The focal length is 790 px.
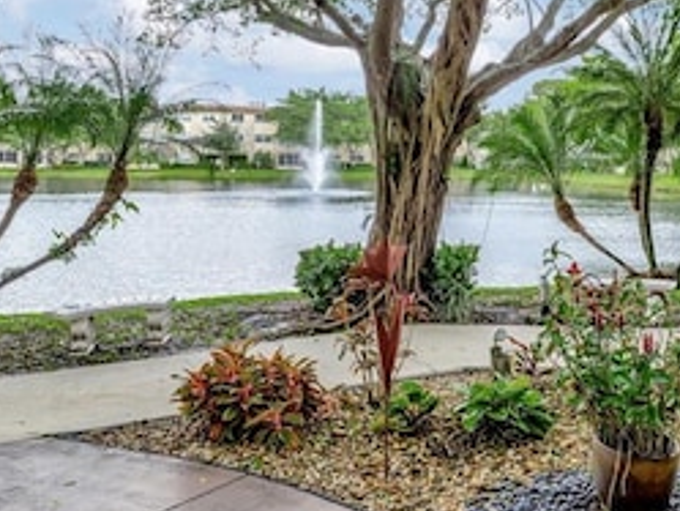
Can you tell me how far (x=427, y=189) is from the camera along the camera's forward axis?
6.99m

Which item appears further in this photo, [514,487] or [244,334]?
[244,334]

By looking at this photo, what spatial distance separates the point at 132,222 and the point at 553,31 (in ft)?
41.0

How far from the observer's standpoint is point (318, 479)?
3.58 meters

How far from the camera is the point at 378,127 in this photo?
7209mm

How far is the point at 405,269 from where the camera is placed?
7127 millimetres

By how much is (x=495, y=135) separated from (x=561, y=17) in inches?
69.6

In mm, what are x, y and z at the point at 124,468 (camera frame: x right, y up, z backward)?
(-953, -947, -3847)

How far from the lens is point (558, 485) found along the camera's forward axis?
10.9ft

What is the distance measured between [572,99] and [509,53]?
2.41m

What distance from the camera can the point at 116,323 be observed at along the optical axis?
786 cm

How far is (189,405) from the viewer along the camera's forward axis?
4237mm

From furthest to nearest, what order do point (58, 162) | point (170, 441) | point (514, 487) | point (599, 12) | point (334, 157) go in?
point (334, 157), point (58, 162), point (599, 12), point (170, 441), point (514, 487)

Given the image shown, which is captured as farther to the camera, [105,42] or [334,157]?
[334,157]

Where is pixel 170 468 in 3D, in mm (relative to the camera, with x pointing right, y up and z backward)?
(-741, -946, -3812)

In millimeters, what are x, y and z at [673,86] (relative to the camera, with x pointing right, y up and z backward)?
(3792, 1925, -8476)

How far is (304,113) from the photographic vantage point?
44.6 m

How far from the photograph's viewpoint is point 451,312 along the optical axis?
750 centimetres

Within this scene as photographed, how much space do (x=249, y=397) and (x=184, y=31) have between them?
5210 mm

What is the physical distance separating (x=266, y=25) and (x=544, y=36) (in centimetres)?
289

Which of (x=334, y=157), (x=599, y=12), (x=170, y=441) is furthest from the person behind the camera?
(x=334, y=157)

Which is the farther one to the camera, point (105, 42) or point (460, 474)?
point (105, 42)

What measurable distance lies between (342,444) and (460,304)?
12.4 ft
